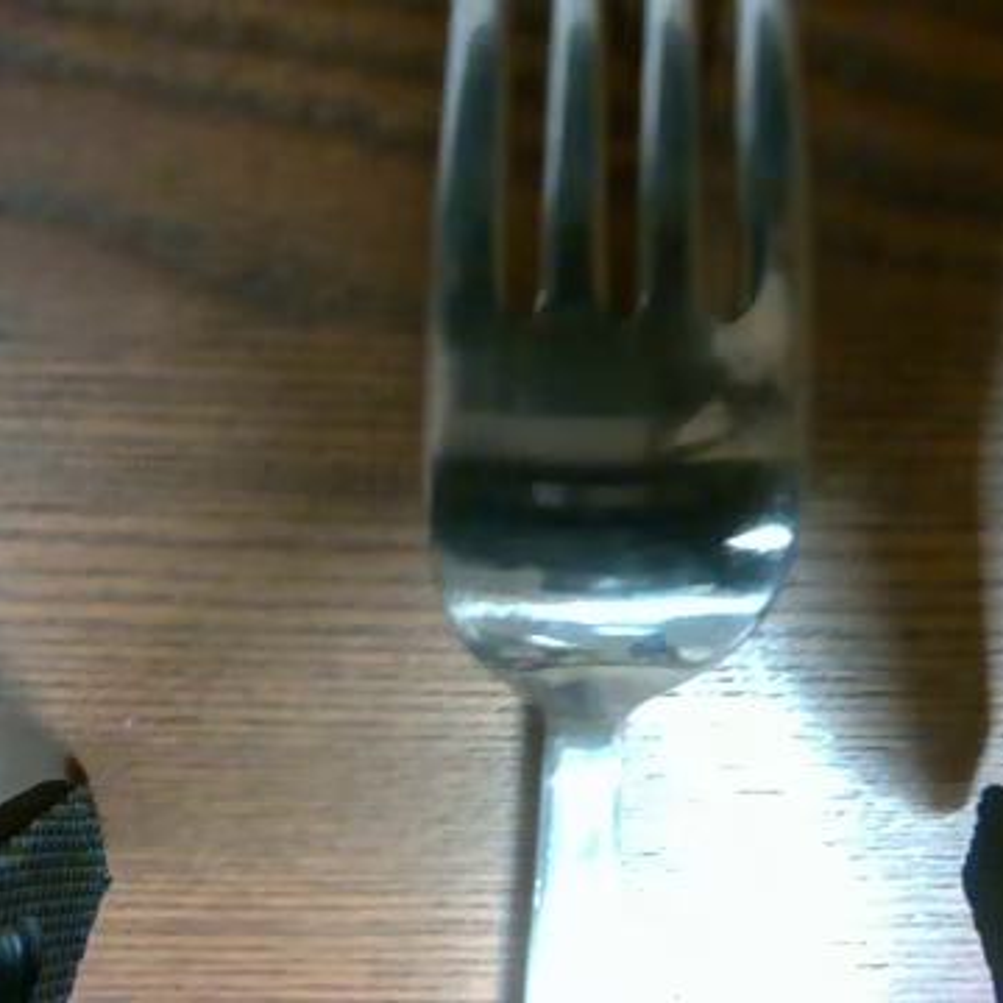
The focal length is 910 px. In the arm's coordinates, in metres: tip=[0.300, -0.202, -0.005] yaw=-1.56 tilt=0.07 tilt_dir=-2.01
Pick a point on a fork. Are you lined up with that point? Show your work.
Fork: at (617, 422)
Where the gripper would land: (520, 801)
Gap right in the picture ~ 0.006 m
Gap up in the picture ~ 0.050 m
Picture right, in the arm's axes = (cos(yaw), sin(yaw)) = (cos(-1.56), sin(-1.56)) = (0.011, -1.000)
Picture up, in the arm's axes = (-sin(yaw), cos(yaw)) = (1.000, 0.011)
Move = gap right * picture right + gap up * picture up = 0.006 * (0.011, -1.000) + 0.050 * (1.000, 0.011) = (0.050, -0.005) m
Target = tip + move = (0.300, -0.202) + (0.050, -0.005) = (0.350, -0.207) m
Distance to move = sqrt(0.050**2 + (-0.005)**2) = 0.050 m
Lined up (within 0.02 m)? 0.050 >= 0.02, so no
